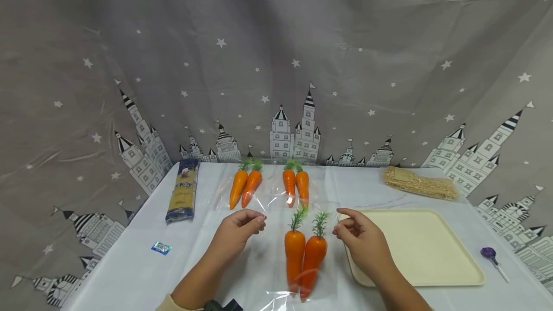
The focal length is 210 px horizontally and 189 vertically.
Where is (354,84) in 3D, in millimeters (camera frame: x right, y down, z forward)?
(188, -216, 567)

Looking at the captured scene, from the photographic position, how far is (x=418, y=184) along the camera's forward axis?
2.216 ft

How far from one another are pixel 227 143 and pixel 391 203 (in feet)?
1.95

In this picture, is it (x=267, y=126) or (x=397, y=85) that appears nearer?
(x=397, y=85)

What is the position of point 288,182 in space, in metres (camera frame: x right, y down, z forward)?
(0.008, 0.096, 0.682)

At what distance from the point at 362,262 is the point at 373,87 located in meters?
0.47

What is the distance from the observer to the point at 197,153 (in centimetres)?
78.5

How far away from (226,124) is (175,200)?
1.007 ft

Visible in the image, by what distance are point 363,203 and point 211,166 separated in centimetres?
54.9

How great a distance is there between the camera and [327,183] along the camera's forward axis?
71.3 cm

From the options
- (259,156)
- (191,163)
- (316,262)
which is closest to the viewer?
(316,262)

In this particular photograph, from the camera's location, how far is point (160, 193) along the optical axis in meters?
0.66

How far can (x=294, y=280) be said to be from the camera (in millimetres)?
434

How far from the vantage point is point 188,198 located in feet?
2.01

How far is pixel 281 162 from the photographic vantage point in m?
0.85

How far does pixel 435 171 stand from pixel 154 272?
3.011ft

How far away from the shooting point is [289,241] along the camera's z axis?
1.406 feet

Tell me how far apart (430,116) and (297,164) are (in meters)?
0.44

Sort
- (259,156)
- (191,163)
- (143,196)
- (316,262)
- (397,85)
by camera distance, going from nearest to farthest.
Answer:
(316,262), (397,85), (143,196), (191,163), (259,156)

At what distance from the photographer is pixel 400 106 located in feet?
1.93

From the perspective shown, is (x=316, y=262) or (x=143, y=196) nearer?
(x=316, y=262)

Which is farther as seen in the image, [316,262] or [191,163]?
[191,163]

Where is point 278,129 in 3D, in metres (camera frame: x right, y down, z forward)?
(-0.027, -0.107, 0.757)
